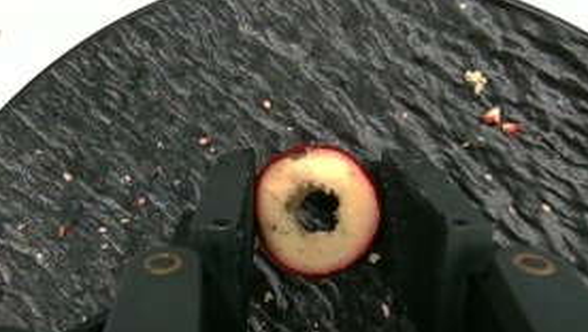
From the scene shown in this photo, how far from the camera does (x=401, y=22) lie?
0.11 m

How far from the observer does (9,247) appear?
114mm

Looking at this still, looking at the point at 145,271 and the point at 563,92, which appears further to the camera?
the point at 563,92

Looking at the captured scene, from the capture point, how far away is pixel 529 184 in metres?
0.11

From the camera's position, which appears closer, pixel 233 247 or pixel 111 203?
pixel 233 247

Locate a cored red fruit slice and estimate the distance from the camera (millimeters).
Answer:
(318, 209), 93 millimeters

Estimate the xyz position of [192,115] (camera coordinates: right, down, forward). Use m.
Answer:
(-0.026, -0.013, 0.118)

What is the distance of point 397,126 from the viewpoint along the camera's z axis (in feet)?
0.38

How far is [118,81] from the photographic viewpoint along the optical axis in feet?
0.38

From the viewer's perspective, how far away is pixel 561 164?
0.11m

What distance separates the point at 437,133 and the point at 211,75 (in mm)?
58

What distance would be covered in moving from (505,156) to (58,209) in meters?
0.11

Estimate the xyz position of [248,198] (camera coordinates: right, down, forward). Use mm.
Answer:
(-8, 6, 85)

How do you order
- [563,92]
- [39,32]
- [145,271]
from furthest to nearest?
[39,32] > [563,92] > [145,271]

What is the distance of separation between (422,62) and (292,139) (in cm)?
3.7

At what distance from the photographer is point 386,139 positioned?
0.378ft

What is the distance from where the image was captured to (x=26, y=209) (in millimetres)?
115

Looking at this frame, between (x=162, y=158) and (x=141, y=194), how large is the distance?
0.035 feet
